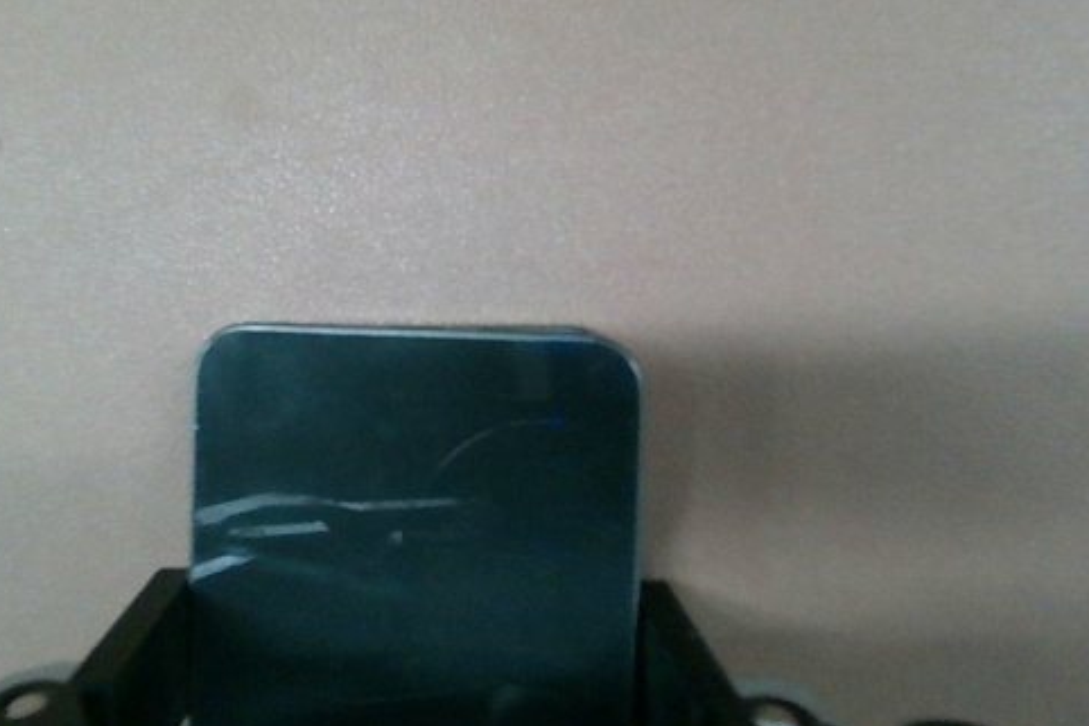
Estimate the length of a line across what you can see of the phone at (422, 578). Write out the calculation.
Actual size ≈ 7.3 cm
Edge pixels: (190, 573), (638, 583)
Size in pixels = √((638 - 190)² + (583 - 573)²) = 448 px
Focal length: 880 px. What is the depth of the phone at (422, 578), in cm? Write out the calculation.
Depth = focal length × actual size / size in pixels = 880 × 7.3 / 448 = 14.3 cm
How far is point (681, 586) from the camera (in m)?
0.15
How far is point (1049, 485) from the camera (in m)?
0.14
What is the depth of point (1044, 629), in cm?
14.2
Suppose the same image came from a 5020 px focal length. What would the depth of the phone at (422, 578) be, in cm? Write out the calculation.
Depth = focal length × actual size / size in pixels = 5020 × 7.3 / 448 = 81.8 cm
